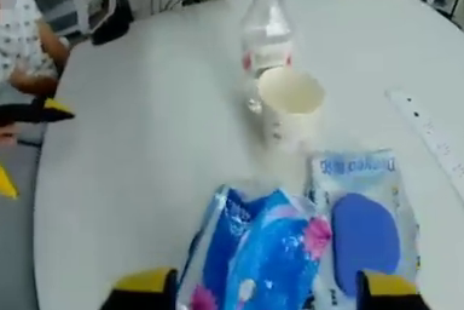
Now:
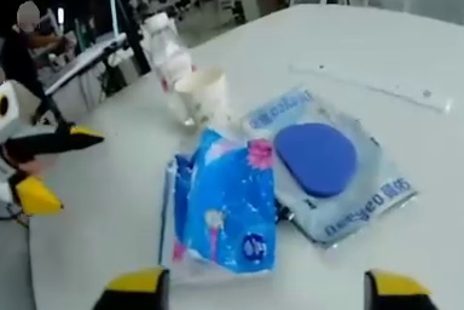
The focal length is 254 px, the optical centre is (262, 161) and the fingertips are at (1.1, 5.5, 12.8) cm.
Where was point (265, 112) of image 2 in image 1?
[343, 160]
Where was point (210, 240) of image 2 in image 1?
out of view
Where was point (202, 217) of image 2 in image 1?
[237, 287]
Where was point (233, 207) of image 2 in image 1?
[268, 286]
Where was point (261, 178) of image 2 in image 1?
[307, 269]
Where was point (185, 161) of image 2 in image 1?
[239, 200]
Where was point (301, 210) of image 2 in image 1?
[323, 300]
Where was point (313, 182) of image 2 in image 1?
[347, 278]
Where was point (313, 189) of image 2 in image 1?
[343, 285]
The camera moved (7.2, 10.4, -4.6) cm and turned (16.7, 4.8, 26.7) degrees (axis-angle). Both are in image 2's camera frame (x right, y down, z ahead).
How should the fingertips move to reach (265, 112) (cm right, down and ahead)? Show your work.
Match in image 1: (343, 160)
Lens distortion: small
Without the rotation = (343, 160) rotated by (-16.7, -4.8, -26.7) degrees = (330, 200)
Parallax in y = 200 - 112 = 88 px
Pixels from centre = 200 - 161 = 39 px
Depth = (focal length × move down - pixels from centre × move ahead) / parallax = (254 × 10.4 - 39 × (-4.6)) / 88 = (2641.6 - (-179.4)) / 88 = 2821 / 88 = 32.1 cm
Right of the camera = (x - centre x) × depth / focal length = (265 - 262) × 32.1 / 254 = 0.4 cm
Down from the camera = (y - centre y) × depth / focal length = (112 - 161) × 32.1 / 254 = -6.2 cm
Offset = (right, down, depth) - fingertips = (0.4, -6.2, 32.1) - (1.1, 5.5, 12.8) = (-0.7, -11.7, 19.3) cm
Between the fingers? no
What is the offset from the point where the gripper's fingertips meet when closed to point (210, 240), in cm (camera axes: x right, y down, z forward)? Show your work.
Match in image 1: out of view, so can't triangulate
Estimated depth ≈ 17.6 cm
Right of the camera ≈ -3.8 cm
Down from the camera ≈ 5.7 cm
Offset = (right, down, depth) - fingertips = (-3.8, 5.7, 17.6) - (1.1, 5.5, 12.8) = (-4.9, 0.2, 4.8) cm
Between the fingers? no
